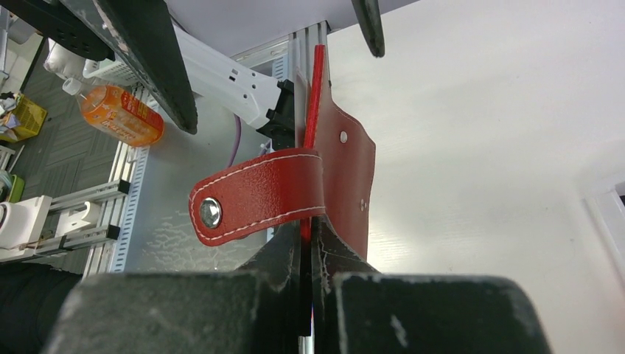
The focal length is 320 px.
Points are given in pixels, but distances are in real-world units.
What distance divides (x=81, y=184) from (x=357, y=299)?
9.014ft

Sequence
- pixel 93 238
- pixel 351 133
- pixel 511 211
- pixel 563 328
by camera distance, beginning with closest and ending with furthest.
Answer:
pixel 351 133
pixel 563 328
pixel 511 211
pixel 93 238

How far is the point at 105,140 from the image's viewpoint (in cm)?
233.0

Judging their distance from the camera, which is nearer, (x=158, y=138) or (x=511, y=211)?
(x=511, y=211)

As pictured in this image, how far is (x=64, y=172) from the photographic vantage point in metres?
2.40

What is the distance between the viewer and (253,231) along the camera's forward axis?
0.09 metres

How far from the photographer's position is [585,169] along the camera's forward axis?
1.282ft

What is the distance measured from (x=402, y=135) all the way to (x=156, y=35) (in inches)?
16.79

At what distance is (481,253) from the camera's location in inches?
15.81

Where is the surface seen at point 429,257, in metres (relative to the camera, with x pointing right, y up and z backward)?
(0.159, -0.105, -0.425)

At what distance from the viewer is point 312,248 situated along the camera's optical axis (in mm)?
98

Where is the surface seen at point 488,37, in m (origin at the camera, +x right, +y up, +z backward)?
(0.288, 0.228, -0.514)

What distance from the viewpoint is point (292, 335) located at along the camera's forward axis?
2.41 inches

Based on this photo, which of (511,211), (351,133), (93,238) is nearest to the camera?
(351,133)

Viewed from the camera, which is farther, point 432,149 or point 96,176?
point 96,176

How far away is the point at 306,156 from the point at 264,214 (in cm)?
2.2

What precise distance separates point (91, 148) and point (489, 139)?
269.6 centimetres

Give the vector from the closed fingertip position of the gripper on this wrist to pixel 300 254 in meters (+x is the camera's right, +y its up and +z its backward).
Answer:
(-0.001, -0.005, 0.059)

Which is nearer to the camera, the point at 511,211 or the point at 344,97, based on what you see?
the point at 511,211

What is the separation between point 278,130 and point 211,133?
30.2 cm

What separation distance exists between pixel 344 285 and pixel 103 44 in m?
0.42

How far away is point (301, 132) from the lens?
12.2 cm

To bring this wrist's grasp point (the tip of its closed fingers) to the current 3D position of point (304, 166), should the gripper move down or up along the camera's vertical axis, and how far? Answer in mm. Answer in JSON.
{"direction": "up", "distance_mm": 20}

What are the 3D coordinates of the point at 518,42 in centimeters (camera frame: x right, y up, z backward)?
(32.2, 21.1, -49.0)

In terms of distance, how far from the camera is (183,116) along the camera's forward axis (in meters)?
0.14

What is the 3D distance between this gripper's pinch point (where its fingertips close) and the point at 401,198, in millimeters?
349

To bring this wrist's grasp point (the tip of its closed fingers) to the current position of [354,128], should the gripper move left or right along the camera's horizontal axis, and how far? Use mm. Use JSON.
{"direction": "right", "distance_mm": 23}
